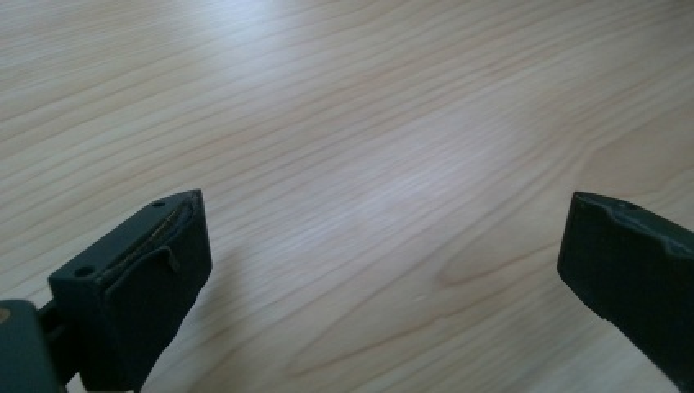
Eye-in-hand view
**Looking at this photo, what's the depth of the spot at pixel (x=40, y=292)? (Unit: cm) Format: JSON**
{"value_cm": 9.9}

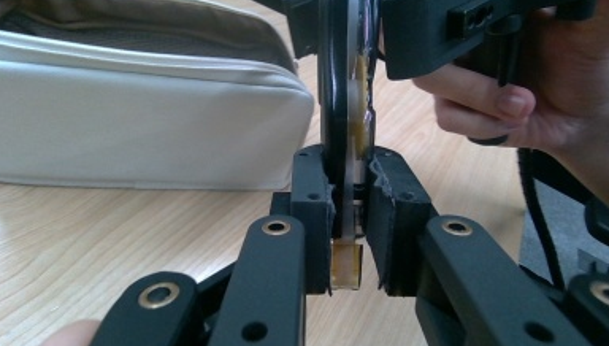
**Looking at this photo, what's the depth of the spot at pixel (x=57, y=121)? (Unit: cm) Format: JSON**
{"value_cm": 19.2}

